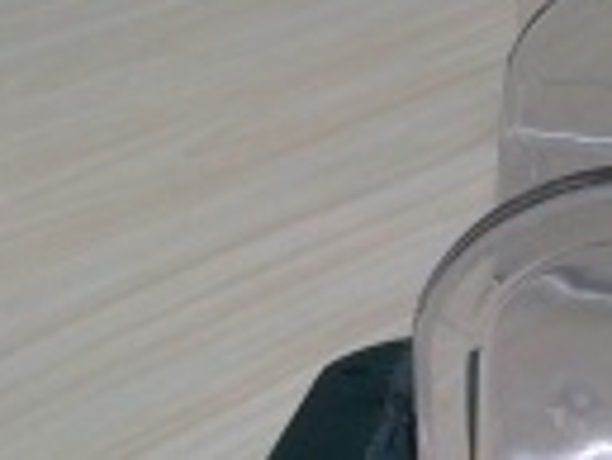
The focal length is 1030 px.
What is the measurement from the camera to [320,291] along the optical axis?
11.41 inches

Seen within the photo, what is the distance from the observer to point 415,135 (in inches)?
13.82

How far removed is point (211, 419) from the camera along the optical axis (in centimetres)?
25.5

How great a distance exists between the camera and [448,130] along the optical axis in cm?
35.2

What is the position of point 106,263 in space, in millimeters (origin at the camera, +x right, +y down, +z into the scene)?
(-53, 10, 309)

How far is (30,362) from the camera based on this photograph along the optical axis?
0.279 m

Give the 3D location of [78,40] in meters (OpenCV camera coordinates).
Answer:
(-0.080, -0.068, 0.420)

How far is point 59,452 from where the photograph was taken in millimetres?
253

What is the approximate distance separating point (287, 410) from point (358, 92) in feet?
0.505

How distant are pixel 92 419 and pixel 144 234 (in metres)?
0.073

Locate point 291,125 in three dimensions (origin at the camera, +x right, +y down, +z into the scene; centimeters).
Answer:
(-0.3, -3.4, 36.2)

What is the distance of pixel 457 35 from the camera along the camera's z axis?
407 millimetres

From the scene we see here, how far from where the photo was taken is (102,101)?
38.2 cm

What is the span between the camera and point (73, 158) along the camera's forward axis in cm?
35.4

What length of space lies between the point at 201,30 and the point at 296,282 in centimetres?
16.0
